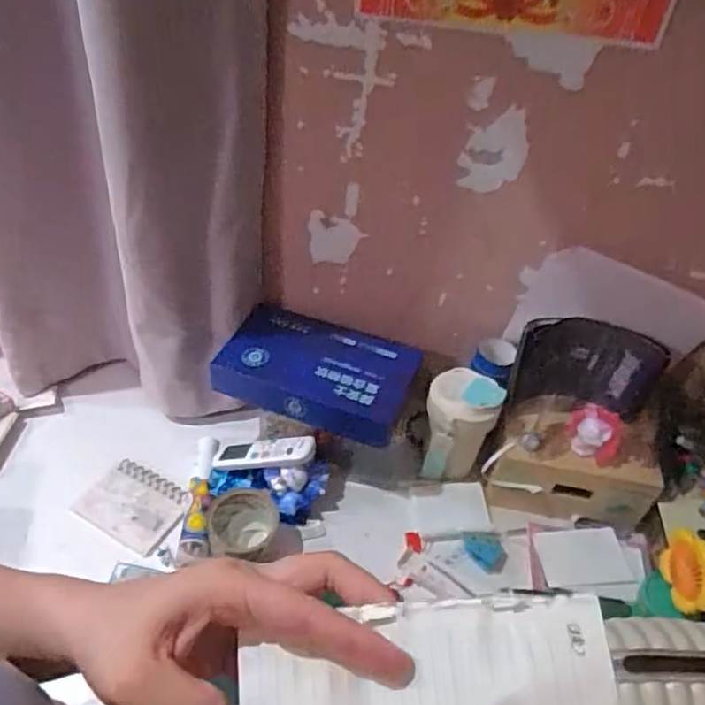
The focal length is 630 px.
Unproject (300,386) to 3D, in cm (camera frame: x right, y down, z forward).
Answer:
(-6.4, 4.2, 75.4)

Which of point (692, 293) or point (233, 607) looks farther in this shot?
point (692, 293)

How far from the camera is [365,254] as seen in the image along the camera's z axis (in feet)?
2.653

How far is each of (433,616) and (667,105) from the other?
0.594 metres

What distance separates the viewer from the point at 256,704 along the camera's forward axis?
0.275 m

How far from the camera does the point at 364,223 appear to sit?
0.781 metres

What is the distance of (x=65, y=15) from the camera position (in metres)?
0.553

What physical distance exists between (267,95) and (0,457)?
596 millimetres

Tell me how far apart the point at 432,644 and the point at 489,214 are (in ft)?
1.882

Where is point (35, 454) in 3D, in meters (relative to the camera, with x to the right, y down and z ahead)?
(-0.435, 0.139, 0.831)

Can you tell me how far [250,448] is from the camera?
80.4cm

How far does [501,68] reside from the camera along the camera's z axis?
63.0 cm

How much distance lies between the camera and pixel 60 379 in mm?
906

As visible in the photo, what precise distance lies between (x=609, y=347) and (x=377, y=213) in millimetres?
327

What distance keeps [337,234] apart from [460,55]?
0.250 metres

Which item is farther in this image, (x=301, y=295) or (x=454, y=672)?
(x=301, y=295)

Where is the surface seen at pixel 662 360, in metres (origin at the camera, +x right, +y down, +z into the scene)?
(0.374, 0.010, 0.783)

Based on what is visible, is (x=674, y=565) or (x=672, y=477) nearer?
(x=674, y=565)

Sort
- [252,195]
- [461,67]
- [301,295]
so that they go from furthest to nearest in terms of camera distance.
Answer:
1. [301,295]
2. [252,195]
3. [461,67]

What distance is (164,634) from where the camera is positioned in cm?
26.6

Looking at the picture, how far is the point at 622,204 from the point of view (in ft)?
2.377

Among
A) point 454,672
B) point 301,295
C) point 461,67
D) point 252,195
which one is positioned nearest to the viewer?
point 454,672

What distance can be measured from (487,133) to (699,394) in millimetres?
411
